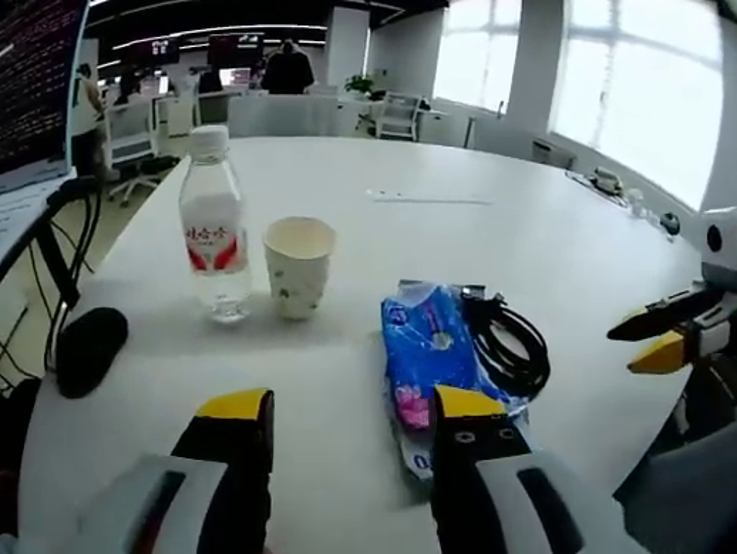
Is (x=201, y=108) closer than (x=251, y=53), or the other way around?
(x=201, y=108)

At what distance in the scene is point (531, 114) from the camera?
2435 mm

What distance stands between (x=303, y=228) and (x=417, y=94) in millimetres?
5160

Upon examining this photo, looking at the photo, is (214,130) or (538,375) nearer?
(214,130)

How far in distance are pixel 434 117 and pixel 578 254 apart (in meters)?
3.164

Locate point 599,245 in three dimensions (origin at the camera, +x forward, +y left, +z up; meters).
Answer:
(0.560, -0.555, 0.064)

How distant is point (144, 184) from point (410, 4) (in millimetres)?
5106

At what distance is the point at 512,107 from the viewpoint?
2.634 metres

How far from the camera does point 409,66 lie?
4.399 metres

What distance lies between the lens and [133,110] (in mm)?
1676

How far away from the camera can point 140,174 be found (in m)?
2.175

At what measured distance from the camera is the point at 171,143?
3.476 meters

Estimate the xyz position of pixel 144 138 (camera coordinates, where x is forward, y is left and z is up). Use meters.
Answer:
(1.875, 1.948, 1.182)

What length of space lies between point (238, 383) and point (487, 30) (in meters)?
4.346

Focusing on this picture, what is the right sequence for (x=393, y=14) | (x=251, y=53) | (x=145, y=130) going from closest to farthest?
(x=145, y=130)
(x=251, y=53)
(x=393, y=14)

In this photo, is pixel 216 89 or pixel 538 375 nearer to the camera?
pixel 538 375

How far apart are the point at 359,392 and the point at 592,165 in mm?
2824

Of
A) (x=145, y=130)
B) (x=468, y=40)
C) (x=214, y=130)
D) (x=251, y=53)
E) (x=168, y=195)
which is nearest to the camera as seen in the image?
(x=214, y=130)

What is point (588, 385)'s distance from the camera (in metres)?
0.243

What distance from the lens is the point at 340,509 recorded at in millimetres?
149

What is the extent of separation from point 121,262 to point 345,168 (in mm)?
534

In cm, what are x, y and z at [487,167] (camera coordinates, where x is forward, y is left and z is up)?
(94.8, -42.2, 37.7)

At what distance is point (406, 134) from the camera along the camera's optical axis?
3198 millimetres
